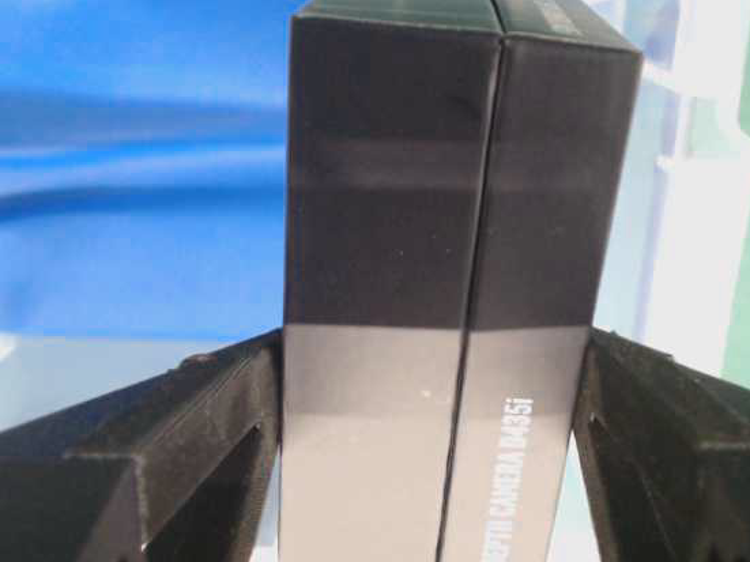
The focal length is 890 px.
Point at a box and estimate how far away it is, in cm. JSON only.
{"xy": [395, 55], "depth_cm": 12.3}
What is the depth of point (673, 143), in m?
0.223
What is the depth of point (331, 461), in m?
0.153
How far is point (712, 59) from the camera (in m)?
0.216
